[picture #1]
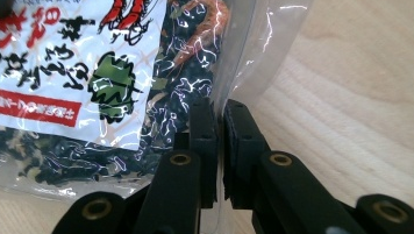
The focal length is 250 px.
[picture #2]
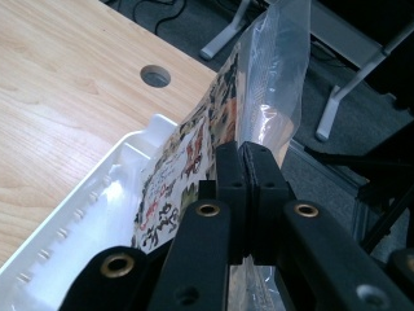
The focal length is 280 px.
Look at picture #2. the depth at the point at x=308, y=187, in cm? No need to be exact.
About 120 cm
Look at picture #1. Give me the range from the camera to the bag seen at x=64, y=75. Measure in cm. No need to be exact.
About 13 cm
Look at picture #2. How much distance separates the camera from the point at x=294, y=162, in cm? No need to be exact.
About 124 cm
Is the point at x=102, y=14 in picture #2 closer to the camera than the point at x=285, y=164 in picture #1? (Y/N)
N
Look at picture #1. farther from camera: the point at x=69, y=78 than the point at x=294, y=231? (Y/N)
Y
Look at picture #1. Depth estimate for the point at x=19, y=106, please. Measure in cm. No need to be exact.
About 13 cm
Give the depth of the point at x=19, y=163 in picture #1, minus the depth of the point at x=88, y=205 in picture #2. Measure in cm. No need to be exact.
-21 cm
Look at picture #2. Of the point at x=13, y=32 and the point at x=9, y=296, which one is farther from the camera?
The point at x=13, y=32
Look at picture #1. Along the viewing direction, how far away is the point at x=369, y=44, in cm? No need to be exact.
About 14 cm
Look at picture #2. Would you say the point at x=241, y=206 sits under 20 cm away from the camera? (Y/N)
Y
